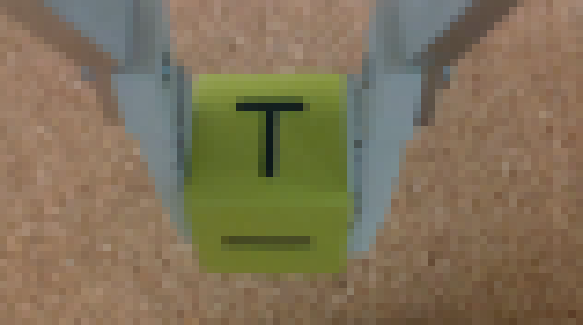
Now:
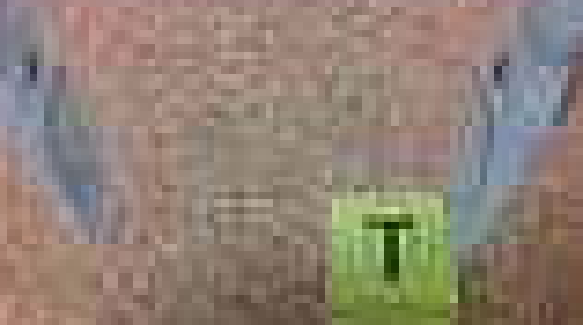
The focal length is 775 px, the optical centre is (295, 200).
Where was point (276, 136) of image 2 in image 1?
hidden
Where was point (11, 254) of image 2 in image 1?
out of view
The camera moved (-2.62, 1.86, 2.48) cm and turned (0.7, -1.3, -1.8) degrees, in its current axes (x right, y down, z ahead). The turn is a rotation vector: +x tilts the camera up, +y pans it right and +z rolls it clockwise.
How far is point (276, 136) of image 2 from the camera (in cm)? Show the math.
In image 1: hidden, so can't triangulate
Depth ≈ 27.7 cm
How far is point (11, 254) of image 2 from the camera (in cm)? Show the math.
In image 1: out of view, so can't triangulate
Depth ≈ 25.4 cm
